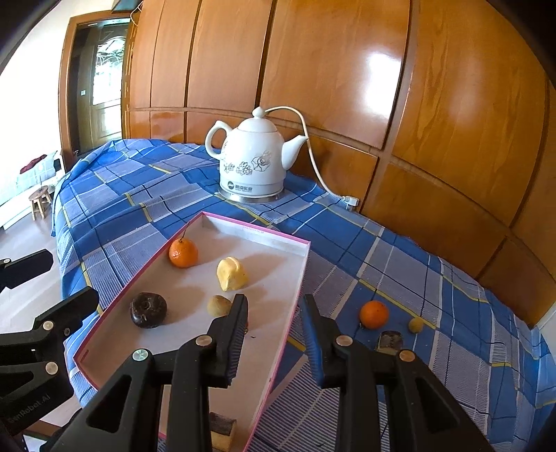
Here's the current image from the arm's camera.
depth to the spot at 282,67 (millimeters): 434
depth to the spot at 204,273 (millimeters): 280
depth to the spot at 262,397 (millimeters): 155
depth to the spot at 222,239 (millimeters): 341
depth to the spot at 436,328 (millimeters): 255
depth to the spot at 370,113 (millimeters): 385
